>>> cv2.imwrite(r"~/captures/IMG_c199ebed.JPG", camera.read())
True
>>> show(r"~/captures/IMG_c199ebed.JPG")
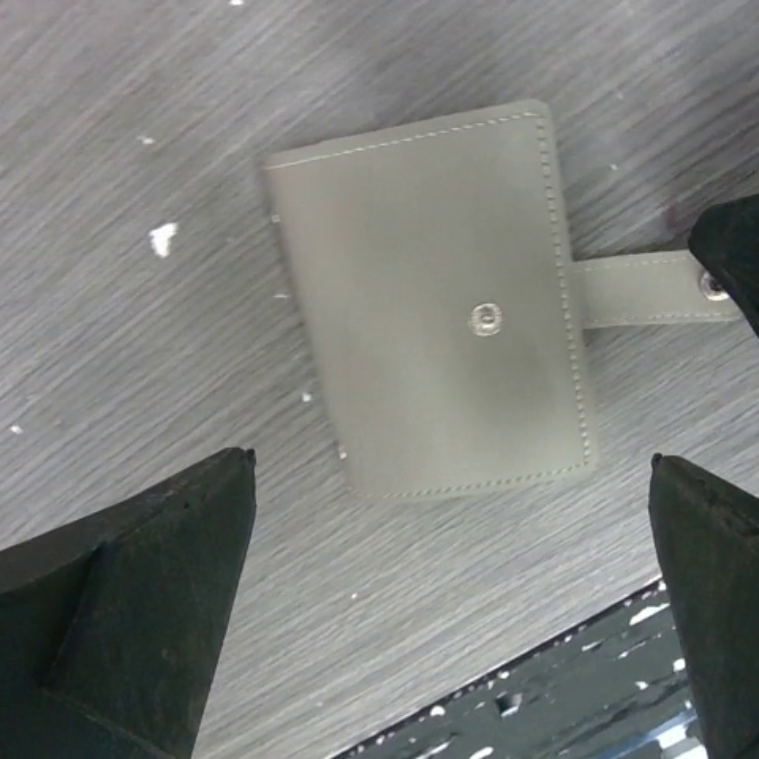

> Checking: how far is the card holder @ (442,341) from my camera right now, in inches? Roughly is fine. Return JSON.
{"value_in": 7}
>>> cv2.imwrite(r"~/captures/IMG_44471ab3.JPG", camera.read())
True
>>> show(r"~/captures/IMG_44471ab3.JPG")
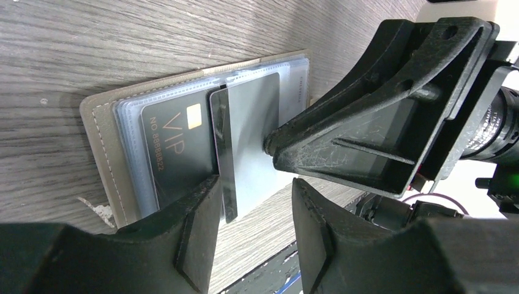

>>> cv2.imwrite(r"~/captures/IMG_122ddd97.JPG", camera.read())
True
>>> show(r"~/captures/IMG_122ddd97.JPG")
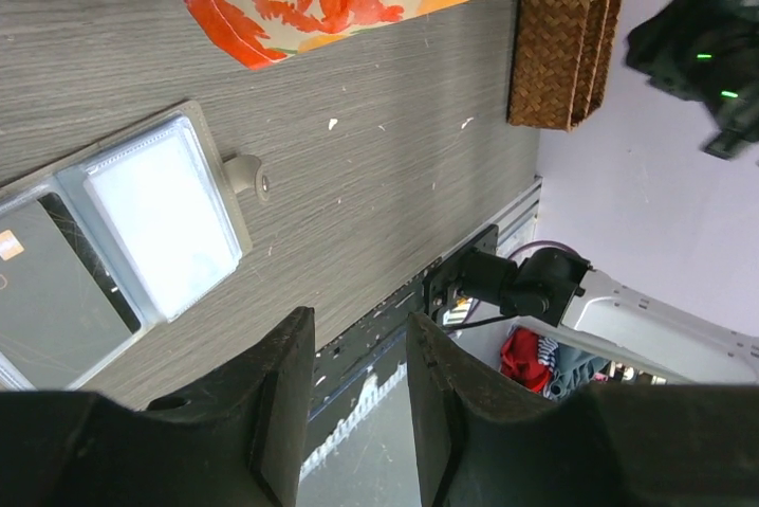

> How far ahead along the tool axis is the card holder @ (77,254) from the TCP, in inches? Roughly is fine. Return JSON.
{"value_in": 2}
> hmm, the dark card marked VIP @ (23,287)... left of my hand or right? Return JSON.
{"value": "left"}
